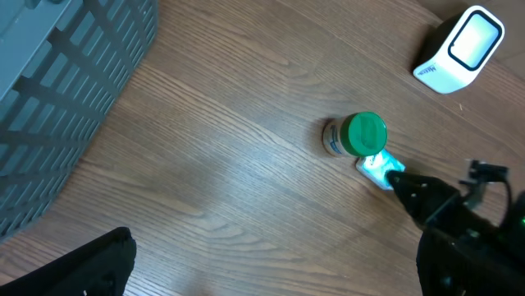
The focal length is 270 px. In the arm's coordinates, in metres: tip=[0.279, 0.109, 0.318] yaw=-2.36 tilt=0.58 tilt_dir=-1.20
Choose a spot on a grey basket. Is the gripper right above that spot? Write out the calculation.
Grey basket: at (75, 42)
Where the gripper would land: (209, 184)
Gap right in the image: about -0.109 m
Gap up in the image: about 0.116 m
Image right, in the arm's axes = (cos(yaw), sin(yaw)) = (cos(-2.36), sin(-2.36)) = (-0.710, -0.704)
Image up, in the arm's axes = (-sin(yaw), cos(yaw)) = (0.704, -0.710)
Move = gap right * image right + gap up * image up = -0.109 * (-0.710, -0.704) + 0.116 * (0.704, -0.710) = (0.159, -0.006) m
Goal = tip + move = (0.279, 0.109) + (0.159, -0.006) = (0.438, 0.103) m
Length of the move = sqrt(0.159^2 + (-0.006)^2) = 0.159 m
Lined up (within 0.02 m)? 0.159 >= 0.02, so no
